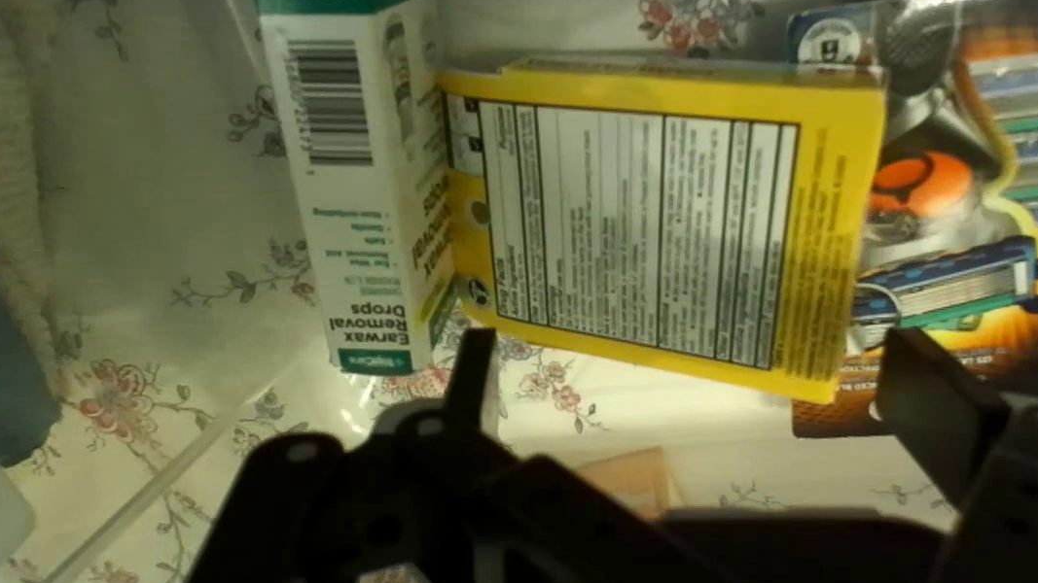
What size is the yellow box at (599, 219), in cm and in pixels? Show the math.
True size ≈ 10.4 cm
Opposite edges: (452, 209), (859, 238)
Size in pixels = sqrt((859 - 452)^2 + (238 - 209)^2) = 408 px
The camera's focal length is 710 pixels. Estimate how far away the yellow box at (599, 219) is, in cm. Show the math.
Distance = focal length * true size / size in pixels = 710 * 10.4 / 408 = 18.1 cm
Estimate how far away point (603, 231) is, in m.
0.18
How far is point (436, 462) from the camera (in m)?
0.11
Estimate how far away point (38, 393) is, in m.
0.24
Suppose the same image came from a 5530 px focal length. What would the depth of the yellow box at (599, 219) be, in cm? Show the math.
Distance = focal length * true size / size in pixels = 5530 * 10.4 / 408 = 141.0 cm
